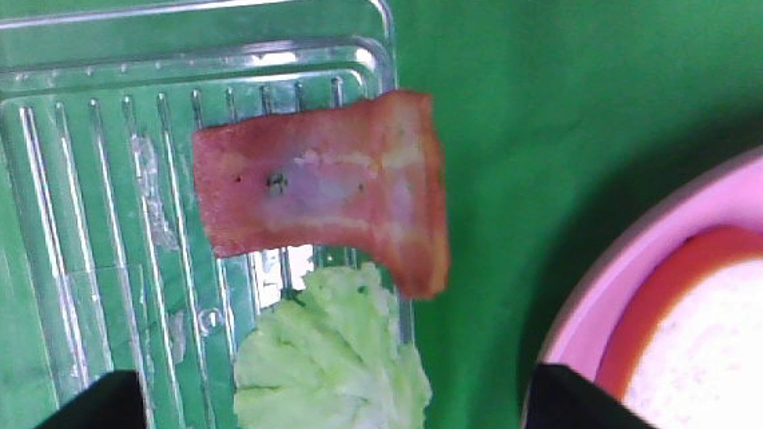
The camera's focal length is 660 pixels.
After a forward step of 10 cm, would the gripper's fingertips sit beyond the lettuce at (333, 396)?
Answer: yes
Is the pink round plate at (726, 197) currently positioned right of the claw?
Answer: yes
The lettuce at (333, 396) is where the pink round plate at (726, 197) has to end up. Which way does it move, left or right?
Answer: left
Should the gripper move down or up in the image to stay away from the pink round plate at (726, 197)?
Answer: down
